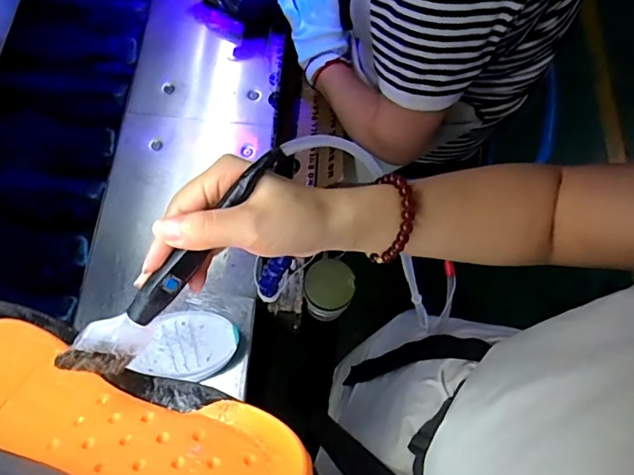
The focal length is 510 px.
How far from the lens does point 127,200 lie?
2.329ft

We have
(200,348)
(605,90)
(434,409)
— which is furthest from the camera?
(605,90)

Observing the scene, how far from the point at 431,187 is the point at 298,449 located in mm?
181

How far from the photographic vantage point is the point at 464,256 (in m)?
0.370

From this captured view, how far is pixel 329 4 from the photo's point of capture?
0.772 metres

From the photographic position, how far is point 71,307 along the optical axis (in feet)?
2.253

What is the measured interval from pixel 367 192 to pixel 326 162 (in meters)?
0.563

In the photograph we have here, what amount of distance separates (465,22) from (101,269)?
1.782 feet

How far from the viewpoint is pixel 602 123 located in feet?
5.130

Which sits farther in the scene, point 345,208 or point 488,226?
point 488,226

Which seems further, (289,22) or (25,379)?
(289,22)

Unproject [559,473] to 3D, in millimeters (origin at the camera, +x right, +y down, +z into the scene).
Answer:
(97, 95, 212)

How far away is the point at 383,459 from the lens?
1.425 feet

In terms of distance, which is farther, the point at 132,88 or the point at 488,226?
the point at 132,88

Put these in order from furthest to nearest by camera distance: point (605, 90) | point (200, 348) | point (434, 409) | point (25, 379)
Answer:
point (605, 90)
point (200, 348)
point (434, 409)
point (25, 379)

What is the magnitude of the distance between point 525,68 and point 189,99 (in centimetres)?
49.1

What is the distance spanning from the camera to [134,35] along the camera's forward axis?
845mm

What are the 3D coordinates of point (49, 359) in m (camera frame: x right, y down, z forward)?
(-0.195, 0.089, 0.356)

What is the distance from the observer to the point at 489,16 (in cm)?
56.4

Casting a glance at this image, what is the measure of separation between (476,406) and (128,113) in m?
0.682

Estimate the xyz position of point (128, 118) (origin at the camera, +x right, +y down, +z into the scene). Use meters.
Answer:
(-0.293, -0.186, 0.766)

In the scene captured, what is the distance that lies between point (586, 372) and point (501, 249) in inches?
5.83

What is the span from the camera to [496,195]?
1.133 ft
